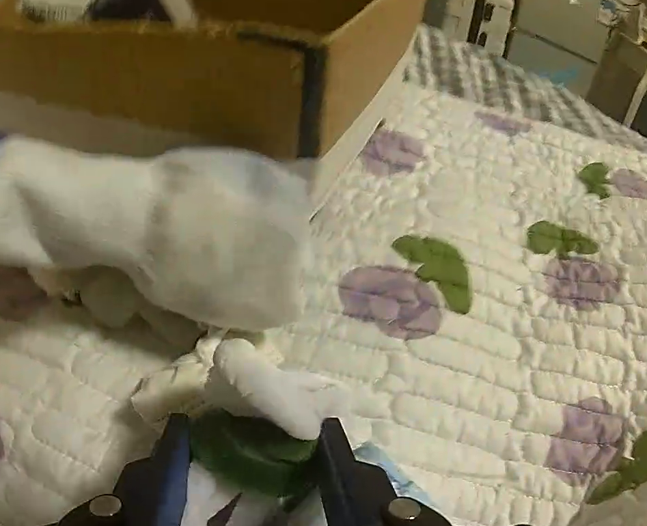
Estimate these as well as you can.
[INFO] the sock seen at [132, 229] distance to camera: 121 mm
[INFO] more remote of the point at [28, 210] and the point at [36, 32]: The point at [36, 32]
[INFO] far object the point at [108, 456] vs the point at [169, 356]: The point at [169, 356]
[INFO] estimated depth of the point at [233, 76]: 125 mm
